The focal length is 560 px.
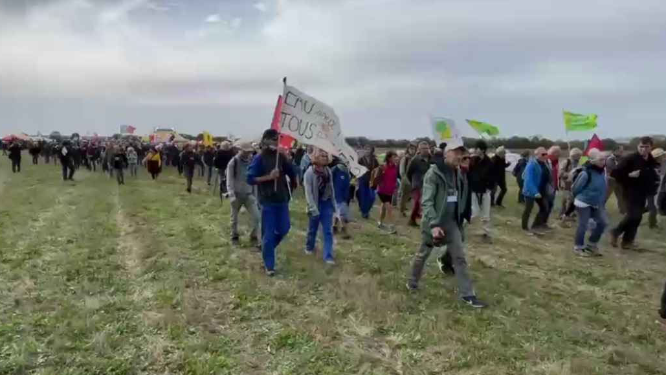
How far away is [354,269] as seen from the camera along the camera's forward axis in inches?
320

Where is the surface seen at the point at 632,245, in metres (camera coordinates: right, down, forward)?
(5.51, 1.08, 10.37)

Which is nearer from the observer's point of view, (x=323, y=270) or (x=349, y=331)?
(x=349, y=331)

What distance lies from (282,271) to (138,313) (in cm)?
237

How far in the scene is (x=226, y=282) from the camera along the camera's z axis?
23.9ft

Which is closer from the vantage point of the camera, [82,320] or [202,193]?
[82,320]

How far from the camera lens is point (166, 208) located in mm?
14646

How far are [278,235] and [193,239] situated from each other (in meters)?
3.09

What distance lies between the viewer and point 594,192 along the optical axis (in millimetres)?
9466

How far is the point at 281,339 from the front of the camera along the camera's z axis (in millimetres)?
5215

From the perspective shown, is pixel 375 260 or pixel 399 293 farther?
pixel 375 260

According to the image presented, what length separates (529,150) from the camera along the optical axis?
19.5 m

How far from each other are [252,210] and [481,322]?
15.9ft

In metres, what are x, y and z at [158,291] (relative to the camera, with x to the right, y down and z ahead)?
(-2.09, 1.25, 6.71)

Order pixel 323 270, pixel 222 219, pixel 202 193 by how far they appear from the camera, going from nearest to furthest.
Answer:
pixel 323 270 < pixel 222 219 < pixel 202 193

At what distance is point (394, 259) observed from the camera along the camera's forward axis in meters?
8.94

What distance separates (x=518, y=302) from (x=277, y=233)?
320 centimetres

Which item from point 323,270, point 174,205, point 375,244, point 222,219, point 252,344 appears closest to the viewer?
point 252,344

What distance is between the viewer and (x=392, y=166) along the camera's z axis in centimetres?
1207

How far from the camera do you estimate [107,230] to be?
11.3m

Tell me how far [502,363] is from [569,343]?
3.44 feet

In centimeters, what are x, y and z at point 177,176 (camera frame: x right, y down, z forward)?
(-740, -52, 2666)

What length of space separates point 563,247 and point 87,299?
26.8ft
